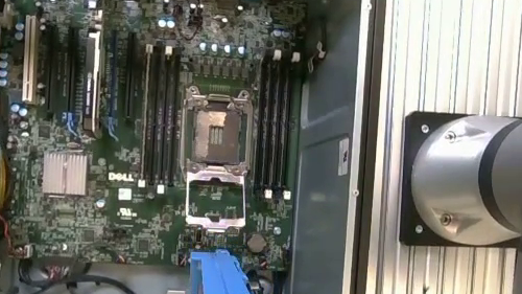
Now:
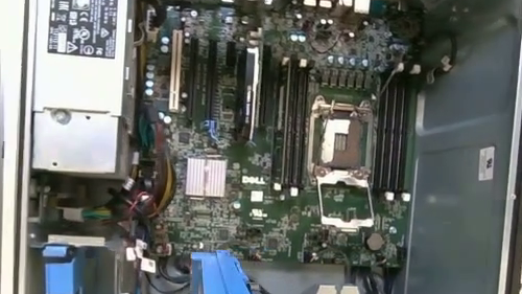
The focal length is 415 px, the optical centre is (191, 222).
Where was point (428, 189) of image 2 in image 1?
[310, 186]
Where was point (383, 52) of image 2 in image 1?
[263, 39]
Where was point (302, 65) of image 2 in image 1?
[168, 53]
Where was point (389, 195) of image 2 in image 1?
[268, 192]
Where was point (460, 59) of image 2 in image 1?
[332, 45]
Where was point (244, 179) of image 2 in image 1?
[111, 176]
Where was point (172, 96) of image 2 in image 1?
[26, 87]
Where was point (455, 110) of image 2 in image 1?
[326, 99]
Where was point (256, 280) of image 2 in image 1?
[128, 285]
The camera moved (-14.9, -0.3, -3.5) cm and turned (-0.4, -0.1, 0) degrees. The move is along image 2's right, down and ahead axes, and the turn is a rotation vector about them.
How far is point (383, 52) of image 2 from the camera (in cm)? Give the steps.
Same point in image 1: (263, 39)
Lens distortion: small
With the camera's turn undone = (263, 39) rotated by (0.4, 0.1, 0) degrees = (264, 35)
Shift in x = 264 - 383 = -119 px
Pixels from centre = 264 - 191 = 73 px
Depth = (focal length * move right - pixels from centre * move ahead) / shift = (415 * (-14.9) - 73 * (-3.5)) / (-119) = (-6183.5 - (-255.5)) / (-119) = -5928 / (-119) = 49.8 cm
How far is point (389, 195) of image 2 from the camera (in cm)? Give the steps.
Same point in image 1: (268, 192)
Lens distortion: small
With the camera's turn undone = (268, 192) rotated by (0.4, 0.1, 0) degrees = (269, 189)
Shift in x = 269 - 389 = -120 px
Pixels from centre = 269 - 191 = 78 px
Depth = (focal length * move right - pixels from centre * move ahead) / shift = (415 * (-14.9) - 78 * (-3.5)) / (-120) = (-6183.5 - (-273)) / (-120) = -5910.5 / (-120) = 49.3 cm
